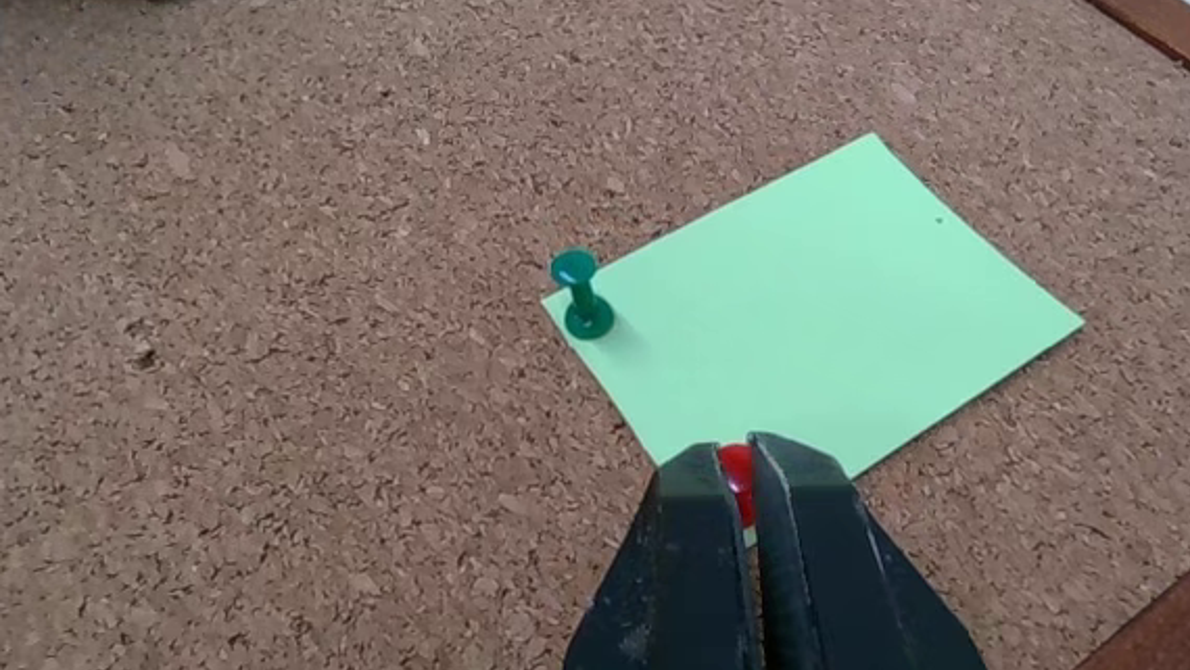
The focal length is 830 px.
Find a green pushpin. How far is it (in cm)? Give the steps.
Pixel: (581, 293)
Edges: (568, 251), (595, 337)
Size in pixels = sqrt((595 - 568)^2 + (337 - 251)^2) = 90 px
Actual size: about 1.4 cm
Distance = focal length * actual size / size in pixels = 830 * 1.4 / 90 = 12.9 cm
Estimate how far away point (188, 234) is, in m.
0.13
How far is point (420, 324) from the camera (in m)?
0.12
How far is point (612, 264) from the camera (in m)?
0.13
